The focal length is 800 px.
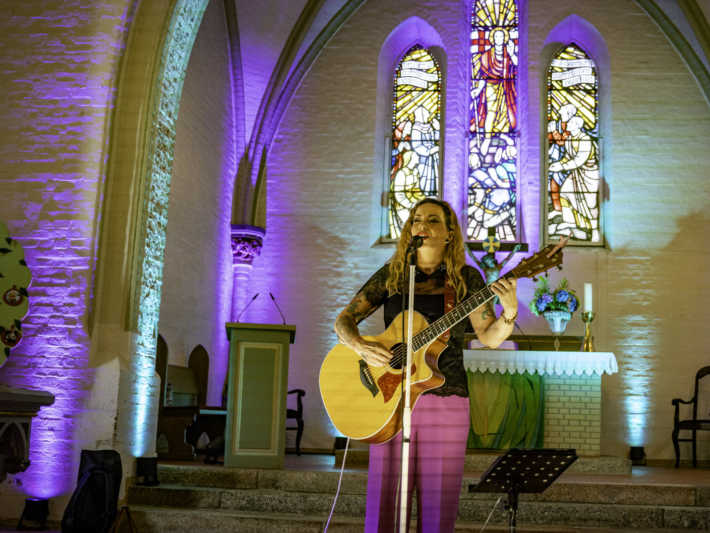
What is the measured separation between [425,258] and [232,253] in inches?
326

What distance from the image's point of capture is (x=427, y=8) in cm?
1171

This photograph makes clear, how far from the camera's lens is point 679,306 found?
10.2 meters

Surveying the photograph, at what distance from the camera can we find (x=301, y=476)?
6.58m

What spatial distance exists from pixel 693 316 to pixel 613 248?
1.37 meters

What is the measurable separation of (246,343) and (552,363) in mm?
2957

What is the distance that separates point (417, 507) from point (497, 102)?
938cm

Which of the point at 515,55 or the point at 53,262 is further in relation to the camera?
the point at 515,55

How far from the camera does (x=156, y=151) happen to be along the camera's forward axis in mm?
7367

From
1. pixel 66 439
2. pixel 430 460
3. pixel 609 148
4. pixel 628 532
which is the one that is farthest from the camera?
pixel 609 148

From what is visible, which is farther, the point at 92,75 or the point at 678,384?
the point at 678,384

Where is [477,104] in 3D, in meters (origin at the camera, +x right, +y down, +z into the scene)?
(1.82, -2.40, 11.79)

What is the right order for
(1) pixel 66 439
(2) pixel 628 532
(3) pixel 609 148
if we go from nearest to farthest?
(2) pixel 628 532 < (1) pixel 66 439 < (3) pixel 609 148

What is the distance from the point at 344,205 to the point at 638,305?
4258 millimetres

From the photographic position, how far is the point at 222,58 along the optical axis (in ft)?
36.0

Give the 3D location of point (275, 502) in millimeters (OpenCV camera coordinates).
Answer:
(-619, 1845, 6273)

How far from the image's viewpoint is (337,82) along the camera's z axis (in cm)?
1179

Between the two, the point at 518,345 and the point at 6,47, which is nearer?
the point at 6,47

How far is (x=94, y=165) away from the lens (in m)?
7.05

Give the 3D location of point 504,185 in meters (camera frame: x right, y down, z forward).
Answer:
(2.16, -1.16, 11.42)

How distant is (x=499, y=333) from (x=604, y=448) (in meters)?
7.79

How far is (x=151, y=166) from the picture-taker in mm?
7280

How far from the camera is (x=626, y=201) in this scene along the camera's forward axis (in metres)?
10.6
